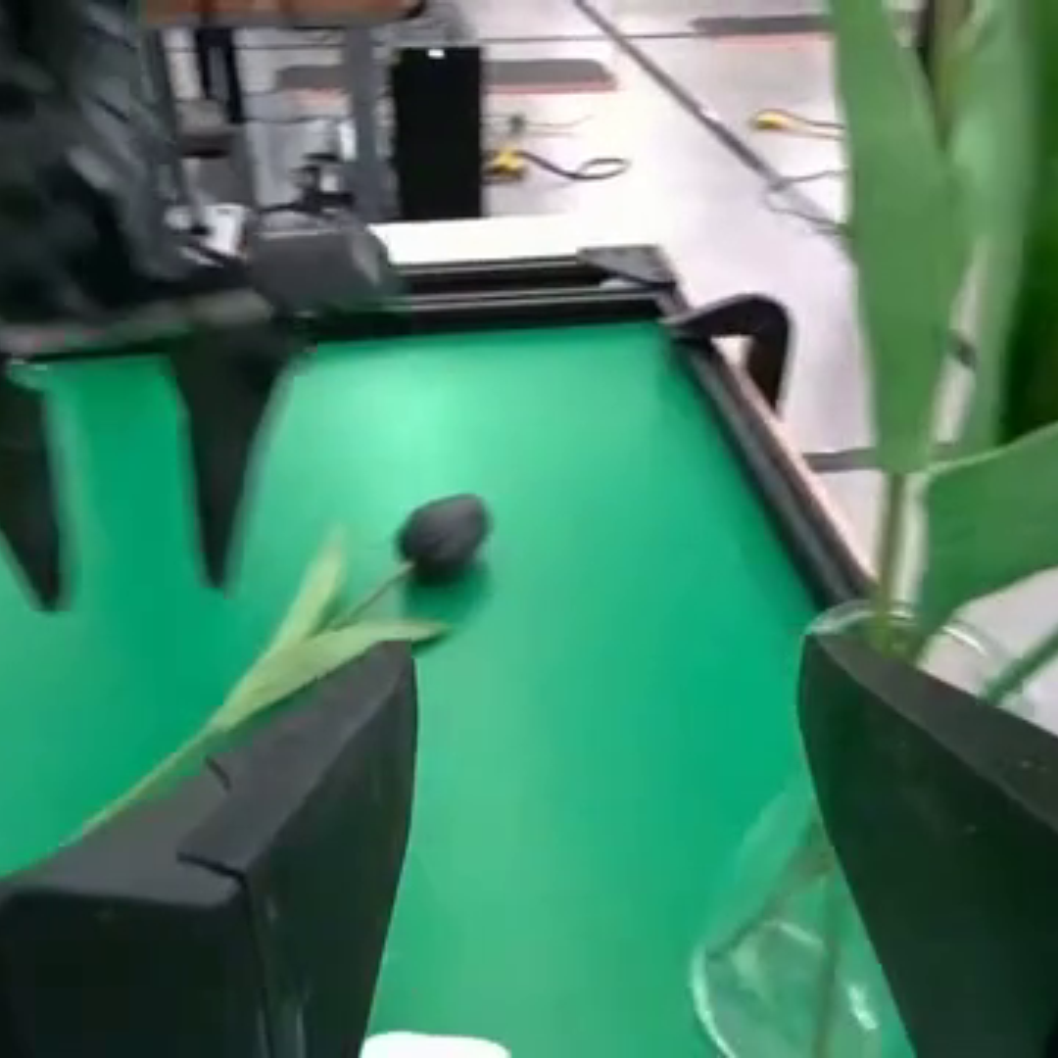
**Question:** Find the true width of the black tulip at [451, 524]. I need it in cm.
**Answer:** 4.4

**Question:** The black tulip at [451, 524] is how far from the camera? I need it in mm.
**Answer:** 426

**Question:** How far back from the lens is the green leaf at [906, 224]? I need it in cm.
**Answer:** 18.7

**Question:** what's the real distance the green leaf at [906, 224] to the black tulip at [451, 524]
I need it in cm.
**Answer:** 26.6

